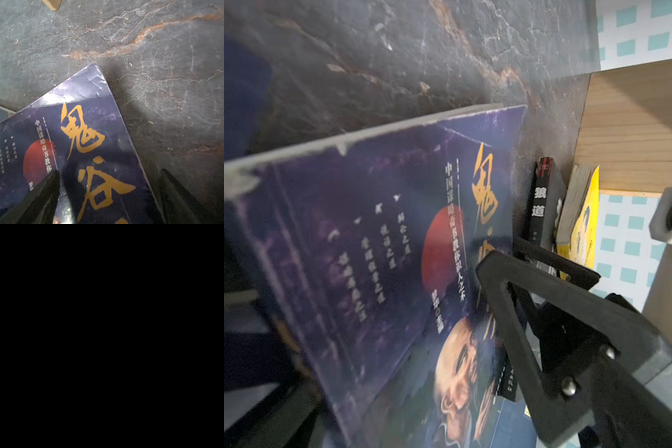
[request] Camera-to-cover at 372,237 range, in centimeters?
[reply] Roughly 8.1 cm.
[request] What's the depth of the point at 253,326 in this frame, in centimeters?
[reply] Roughly 8.2 cm.
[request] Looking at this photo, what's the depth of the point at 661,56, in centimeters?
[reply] Roughly 47.0 cm.
